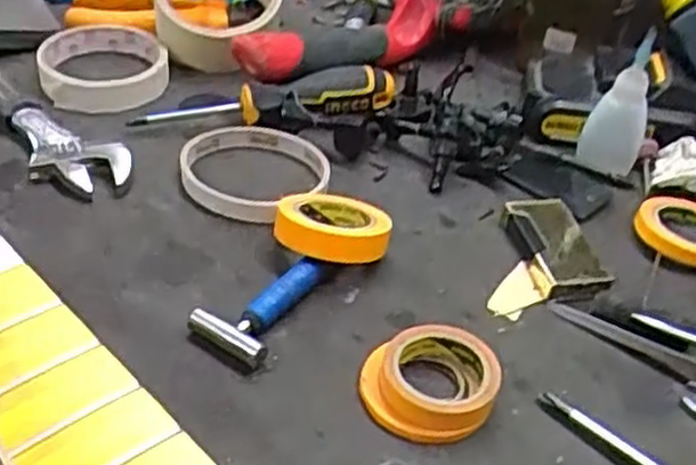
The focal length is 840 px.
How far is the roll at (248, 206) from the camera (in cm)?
48.2
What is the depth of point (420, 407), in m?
0.369
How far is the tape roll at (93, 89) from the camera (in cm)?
55.6
